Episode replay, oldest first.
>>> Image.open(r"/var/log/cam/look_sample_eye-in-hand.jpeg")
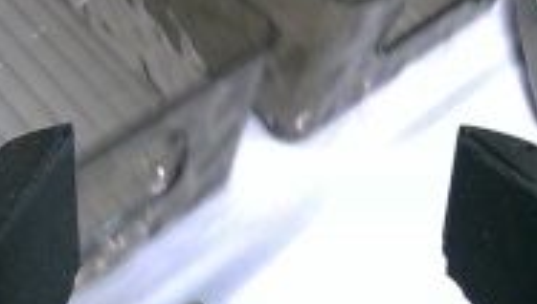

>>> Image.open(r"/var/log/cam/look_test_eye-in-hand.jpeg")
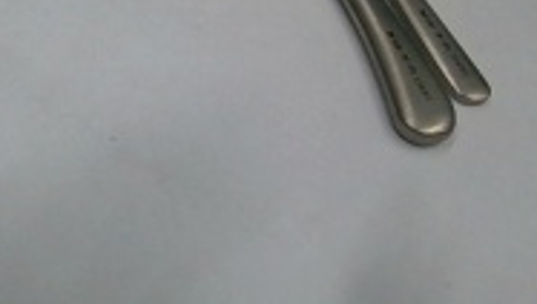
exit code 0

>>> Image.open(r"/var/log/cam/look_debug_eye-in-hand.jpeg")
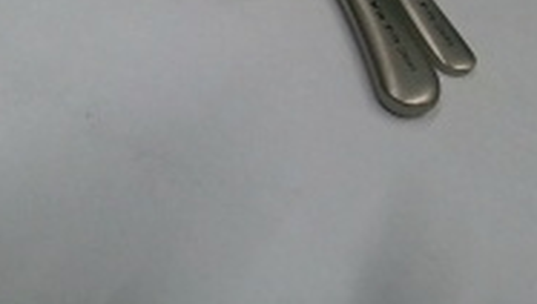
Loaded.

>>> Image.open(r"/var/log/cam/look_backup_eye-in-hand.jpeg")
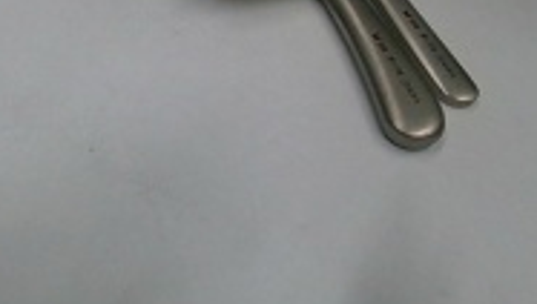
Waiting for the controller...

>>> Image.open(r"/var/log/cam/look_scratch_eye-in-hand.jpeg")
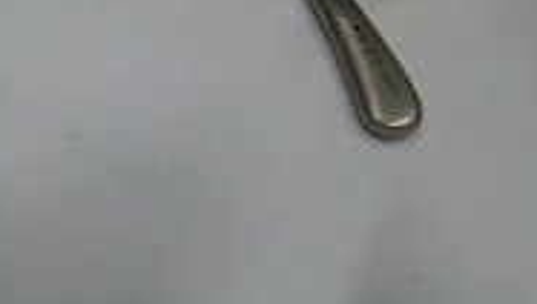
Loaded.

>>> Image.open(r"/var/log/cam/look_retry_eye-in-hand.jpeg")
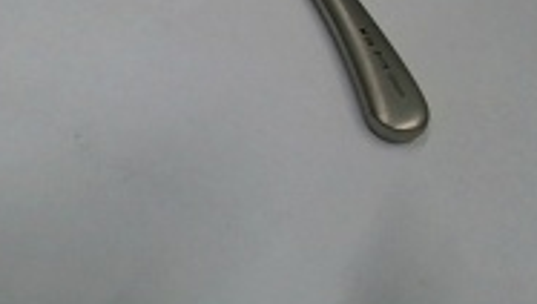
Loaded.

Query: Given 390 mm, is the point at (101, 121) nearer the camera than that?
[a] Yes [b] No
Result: [a] Yes
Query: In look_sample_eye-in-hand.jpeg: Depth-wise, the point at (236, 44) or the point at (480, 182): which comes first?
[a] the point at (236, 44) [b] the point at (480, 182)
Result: [b] the point at (480, 182)
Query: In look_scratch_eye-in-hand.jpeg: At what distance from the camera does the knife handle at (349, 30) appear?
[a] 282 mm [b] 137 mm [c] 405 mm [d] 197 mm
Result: [d] 197 mm
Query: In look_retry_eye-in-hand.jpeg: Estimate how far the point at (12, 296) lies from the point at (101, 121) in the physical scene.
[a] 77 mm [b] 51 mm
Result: [b] 51 mm
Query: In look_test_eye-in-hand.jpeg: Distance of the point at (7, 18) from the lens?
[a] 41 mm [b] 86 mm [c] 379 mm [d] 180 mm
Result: [d] 180 mm
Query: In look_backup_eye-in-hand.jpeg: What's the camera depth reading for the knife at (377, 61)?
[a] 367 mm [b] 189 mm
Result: [b] 189 mm
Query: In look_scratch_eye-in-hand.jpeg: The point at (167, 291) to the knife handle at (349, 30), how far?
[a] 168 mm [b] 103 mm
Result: [b] 103 mm
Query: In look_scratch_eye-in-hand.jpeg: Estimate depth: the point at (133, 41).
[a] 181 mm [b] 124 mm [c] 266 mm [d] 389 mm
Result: [a] 181 mm
